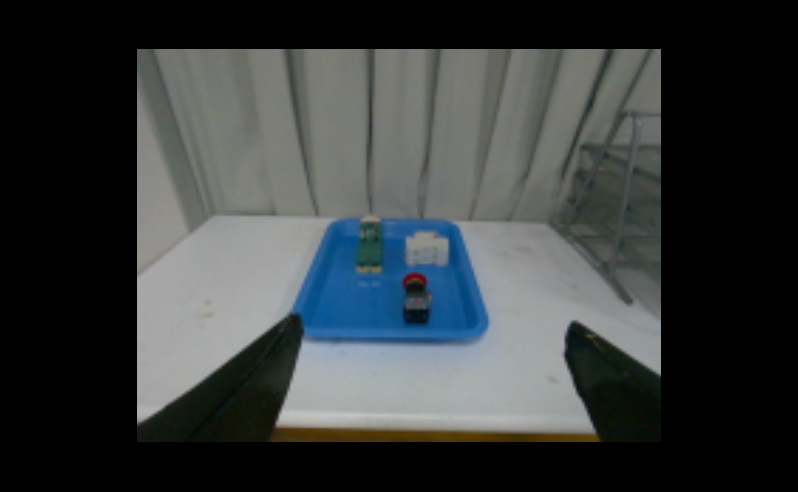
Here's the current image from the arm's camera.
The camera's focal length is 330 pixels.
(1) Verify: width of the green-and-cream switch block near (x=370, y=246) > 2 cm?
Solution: Yes.
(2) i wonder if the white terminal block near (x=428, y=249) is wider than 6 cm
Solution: Yes.
